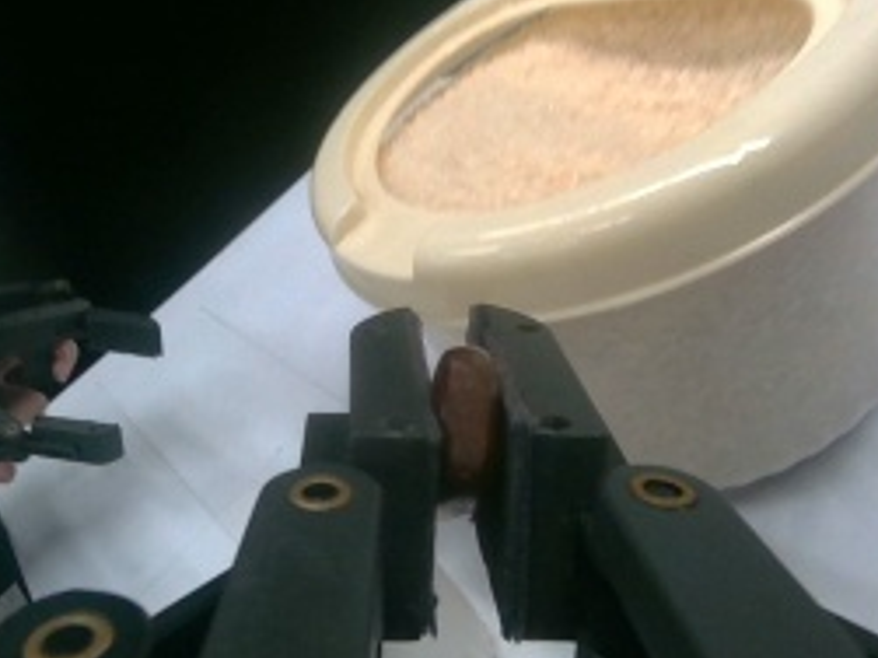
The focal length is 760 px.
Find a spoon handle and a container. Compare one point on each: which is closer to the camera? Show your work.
Spoon handle: at (466, 418), depth ≈ 9.1 cm
Container: at (690, 204), depth ≈ 17.4 cm
Compare the depths: 9.1 < 17.4
Closer to the camera: spoon handle
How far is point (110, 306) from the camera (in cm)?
127.9
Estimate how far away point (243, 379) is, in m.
0.489
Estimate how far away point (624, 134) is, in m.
0.237
